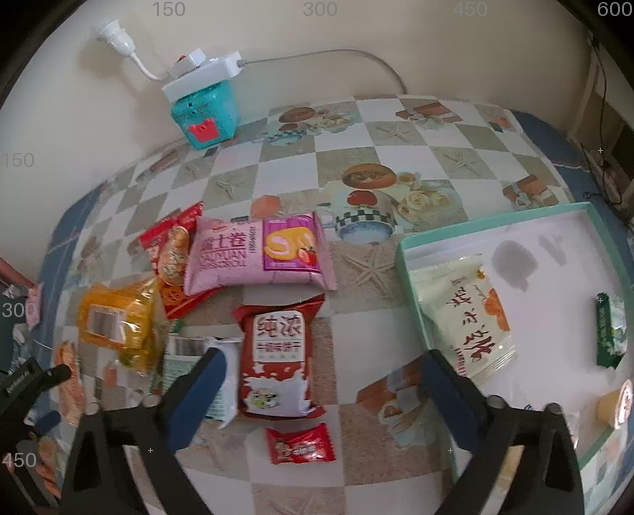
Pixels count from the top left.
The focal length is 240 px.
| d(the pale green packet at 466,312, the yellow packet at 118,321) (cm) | 23.3 |
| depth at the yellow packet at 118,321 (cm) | 12.4 |
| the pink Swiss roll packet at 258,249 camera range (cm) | 15.2 |
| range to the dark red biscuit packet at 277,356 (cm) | 13.5 |
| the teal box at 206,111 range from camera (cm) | 23.4 |
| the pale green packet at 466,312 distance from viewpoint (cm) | 13.3 |
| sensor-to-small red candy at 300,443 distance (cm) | 12.2 |
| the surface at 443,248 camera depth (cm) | 16.7 |
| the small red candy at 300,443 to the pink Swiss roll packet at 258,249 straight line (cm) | 12.5 |
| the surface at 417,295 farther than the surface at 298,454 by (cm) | 2.9 |
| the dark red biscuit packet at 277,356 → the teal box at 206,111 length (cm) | 30.6 |
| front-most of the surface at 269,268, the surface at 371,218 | surface at 269,268 |
